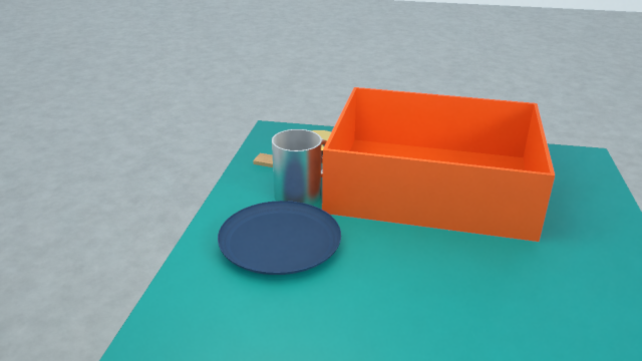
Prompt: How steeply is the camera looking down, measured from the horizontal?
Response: around 30 degrees

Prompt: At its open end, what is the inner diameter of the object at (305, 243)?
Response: around 19 cm

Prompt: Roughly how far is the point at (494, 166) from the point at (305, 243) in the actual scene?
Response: around 43 cm

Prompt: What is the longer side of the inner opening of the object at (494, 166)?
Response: around 33 cm

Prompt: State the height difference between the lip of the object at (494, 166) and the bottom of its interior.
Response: around 11 cm

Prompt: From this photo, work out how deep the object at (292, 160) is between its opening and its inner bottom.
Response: around 11 cm

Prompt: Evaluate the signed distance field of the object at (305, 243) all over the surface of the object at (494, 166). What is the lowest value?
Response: around 1 cm

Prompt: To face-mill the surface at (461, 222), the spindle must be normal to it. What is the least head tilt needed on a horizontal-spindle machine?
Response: around 0 degrees

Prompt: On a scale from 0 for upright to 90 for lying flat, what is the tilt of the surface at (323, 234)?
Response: around 88 degrees

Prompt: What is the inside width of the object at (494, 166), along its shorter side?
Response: around 27 cm

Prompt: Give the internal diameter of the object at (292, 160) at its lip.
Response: around 8 cm

